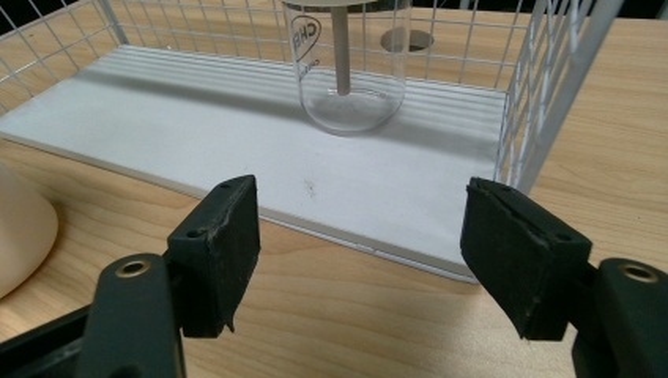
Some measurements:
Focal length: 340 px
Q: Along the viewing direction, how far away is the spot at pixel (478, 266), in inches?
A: about 3.6 inches
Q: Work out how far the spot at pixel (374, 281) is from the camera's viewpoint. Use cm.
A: about 17.3 centimeters
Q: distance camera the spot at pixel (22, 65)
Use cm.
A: about 40.1 centimeters
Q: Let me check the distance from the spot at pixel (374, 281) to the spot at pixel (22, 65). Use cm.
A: about 48.7 centimeters
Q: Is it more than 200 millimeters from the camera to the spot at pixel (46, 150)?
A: yes
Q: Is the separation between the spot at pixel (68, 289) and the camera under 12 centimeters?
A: no
